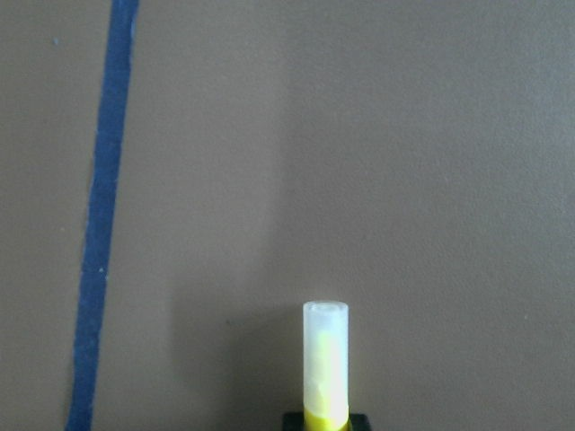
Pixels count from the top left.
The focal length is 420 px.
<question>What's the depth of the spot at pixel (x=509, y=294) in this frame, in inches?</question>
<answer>~5.9 in</answer>
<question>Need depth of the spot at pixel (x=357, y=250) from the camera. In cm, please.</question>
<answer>~15.0 cm</answer>
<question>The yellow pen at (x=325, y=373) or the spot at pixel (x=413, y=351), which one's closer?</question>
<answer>the yellow pen at (x=325, y=373)</answer>
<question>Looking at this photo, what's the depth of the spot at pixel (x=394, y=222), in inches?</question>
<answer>~5.9 in</answer>
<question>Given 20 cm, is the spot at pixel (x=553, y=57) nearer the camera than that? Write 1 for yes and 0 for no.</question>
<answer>1</answer>
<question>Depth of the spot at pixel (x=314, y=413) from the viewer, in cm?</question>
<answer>~13.0 cm</answer>
